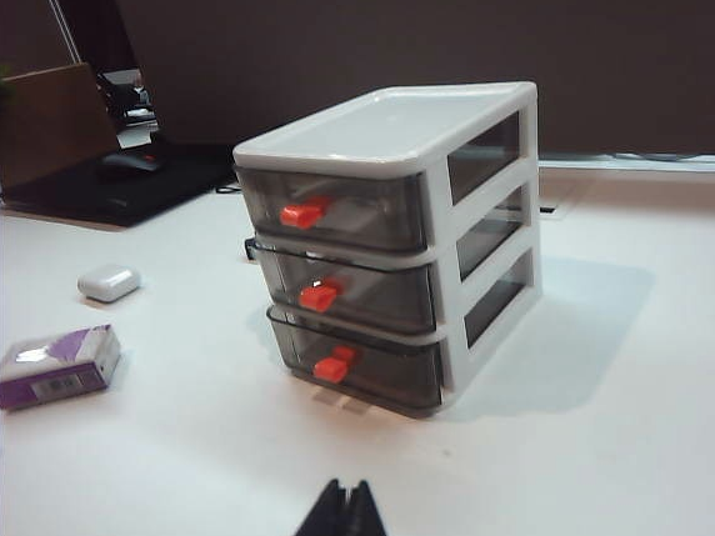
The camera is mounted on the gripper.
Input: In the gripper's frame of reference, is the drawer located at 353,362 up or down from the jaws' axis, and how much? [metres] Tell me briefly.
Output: It's 0.144 m down in the gripper's frame.
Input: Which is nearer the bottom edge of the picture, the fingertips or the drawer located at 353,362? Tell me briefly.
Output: The fingertips are nearer the bottom of the picture than the drawer located at 353,362.
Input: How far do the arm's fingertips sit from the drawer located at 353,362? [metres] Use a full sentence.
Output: The distance from the fingertips to the drawer located at 353,362 is 0.256 m.
